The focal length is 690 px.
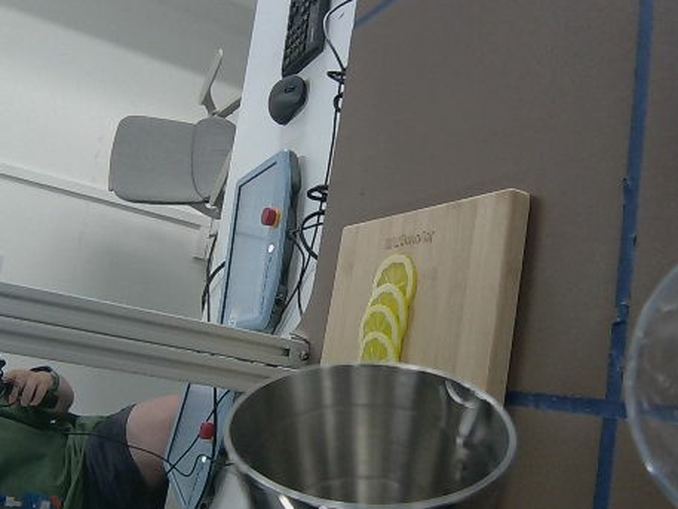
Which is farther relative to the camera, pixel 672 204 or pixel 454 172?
pixel 454 172

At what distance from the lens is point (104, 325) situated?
0.616 m

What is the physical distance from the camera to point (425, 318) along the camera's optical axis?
53.8 centimetres

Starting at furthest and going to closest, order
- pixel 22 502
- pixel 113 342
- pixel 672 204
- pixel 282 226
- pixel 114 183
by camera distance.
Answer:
1. pixel 114 183
2. pixel 22 502
3. pixel 282 226
4. pixel 113 342
5. pixel 672 204

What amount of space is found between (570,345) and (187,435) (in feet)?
3.047

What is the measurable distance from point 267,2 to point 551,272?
1.204 meters

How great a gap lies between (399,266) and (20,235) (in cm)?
220.1

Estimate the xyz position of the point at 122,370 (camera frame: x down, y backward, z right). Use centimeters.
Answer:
(10.6, -62.3, -19.9)

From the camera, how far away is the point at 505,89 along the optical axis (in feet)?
1.795

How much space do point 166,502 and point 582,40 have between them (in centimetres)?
117.5

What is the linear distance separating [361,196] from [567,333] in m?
0.320

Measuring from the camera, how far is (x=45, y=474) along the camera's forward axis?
1.532 meters

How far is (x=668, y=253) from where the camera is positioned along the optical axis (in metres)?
0.388

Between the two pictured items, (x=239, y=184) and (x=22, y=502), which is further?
(x=22, y=502)

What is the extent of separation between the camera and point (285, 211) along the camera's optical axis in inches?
42.31

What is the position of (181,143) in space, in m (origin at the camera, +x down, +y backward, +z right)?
(-0.362, -2.244, -0.512)

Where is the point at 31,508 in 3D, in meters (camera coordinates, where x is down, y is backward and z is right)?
(0.568, -1.494, -0.688)

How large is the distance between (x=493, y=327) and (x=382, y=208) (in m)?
0.229

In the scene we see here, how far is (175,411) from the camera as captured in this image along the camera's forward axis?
141.2 cm

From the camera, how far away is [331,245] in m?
0.744

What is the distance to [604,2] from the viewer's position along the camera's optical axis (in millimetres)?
475

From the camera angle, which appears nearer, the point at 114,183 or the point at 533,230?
the point at 533,230

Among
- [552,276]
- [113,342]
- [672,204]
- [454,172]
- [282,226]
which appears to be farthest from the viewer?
[282,226]
